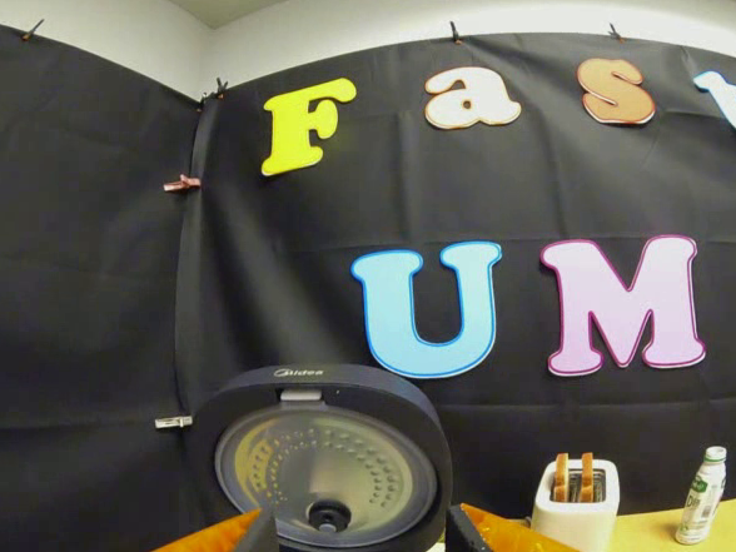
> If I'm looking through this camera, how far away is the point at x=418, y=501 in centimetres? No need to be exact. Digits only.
31
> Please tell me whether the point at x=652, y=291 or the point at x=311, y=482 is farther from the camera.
point at x=652, y=291
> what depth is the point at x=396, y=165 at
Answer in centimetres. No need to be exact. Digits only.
93
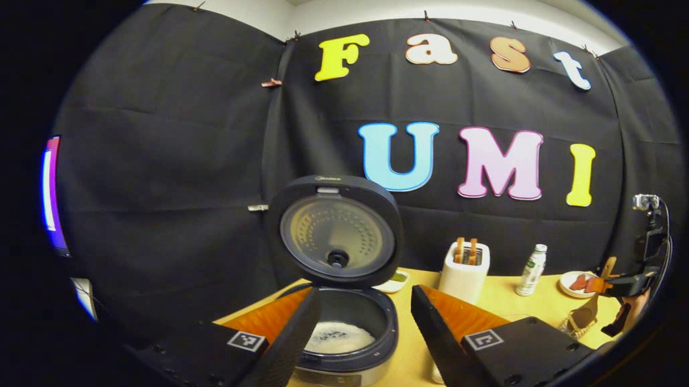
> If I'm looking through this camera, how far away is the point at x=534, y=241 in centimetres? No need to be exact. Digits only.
59
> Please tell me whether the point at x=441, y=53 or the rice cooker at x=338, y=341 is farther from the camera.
point at x=441, y=53
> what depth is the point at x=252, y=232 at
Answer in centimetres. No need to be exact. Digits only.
100
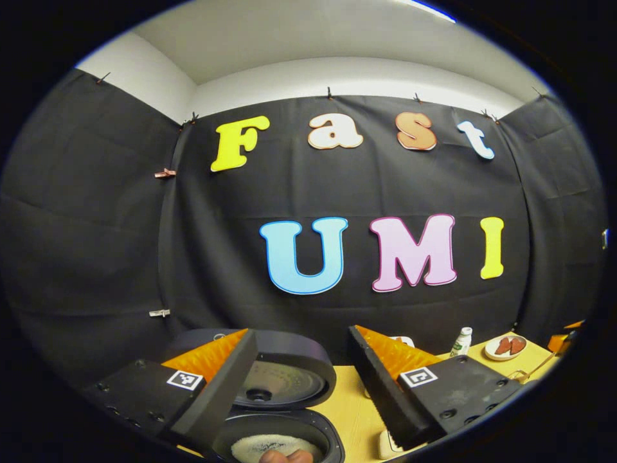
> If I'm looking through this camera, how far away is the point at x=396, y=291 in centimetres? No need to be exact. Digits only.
67
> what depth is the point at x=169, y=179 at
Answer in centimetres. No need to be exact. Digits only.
85
